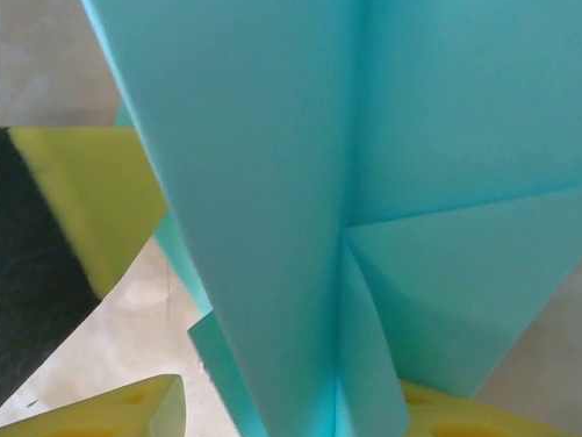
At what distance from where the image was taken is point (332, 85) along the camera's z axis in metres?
0.077

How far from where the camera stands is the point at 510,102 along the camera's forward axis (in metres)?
0.078

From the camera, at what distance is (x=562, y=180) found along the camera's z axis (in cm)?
7.7

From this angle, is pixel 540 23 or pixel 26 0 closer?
pixel 540 23

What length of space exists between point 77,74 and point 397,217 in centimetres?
9.7

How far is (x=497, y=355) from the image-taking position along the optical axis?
0.291ft

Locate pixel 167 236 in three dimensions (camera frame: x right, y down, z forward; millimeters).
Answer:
(-33, 5, 122)

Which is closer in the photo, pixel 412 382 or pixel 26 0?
pixel 412 382

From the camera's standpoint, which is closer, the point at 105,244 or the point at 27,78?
the point at 105,244

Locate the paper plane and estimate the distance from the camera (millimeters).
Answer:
[364,150], 88 millimeters

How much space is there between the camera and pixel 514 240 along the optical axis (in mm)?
81

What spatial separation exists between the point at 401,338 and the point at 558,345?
0.029 meters

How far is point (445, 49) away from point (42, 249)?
0.076m

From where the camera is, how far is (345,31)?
7.7cm

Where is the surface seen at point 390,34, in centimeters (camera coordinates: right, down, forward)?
(1.8, -3.2, 8.1)

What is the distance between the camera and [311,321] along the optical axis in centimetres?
8.1

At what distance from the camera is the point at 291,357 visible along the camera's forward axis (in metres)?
0.079
